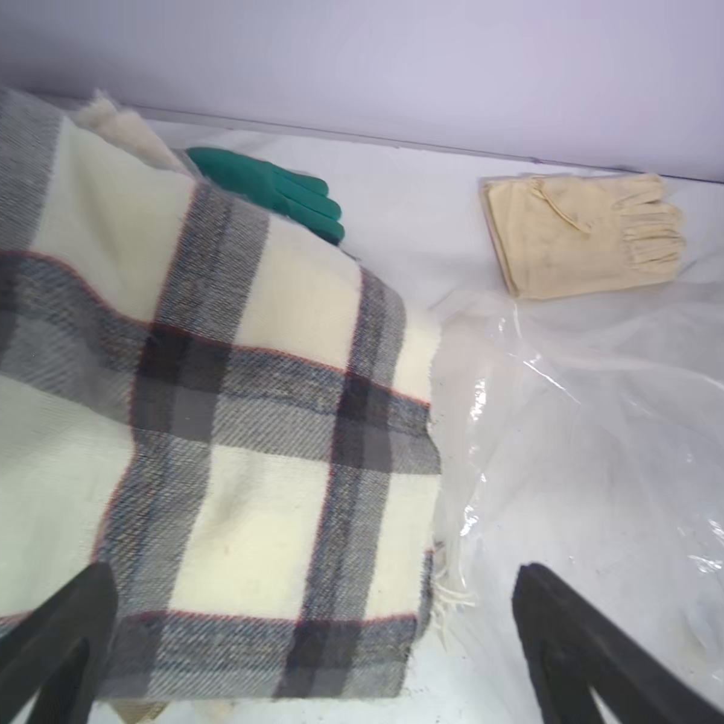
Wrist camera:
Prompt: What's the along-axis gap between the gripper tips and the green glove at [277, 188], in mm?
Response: 370 mm.

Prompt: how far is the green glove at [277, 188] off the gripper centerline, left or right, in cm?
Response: 4.6 cm left.

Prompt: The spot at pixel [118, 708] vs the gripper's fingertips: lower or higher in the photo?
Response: Lower.

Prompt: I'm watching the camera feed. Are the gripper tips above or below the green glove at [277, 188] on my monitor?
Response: Below.

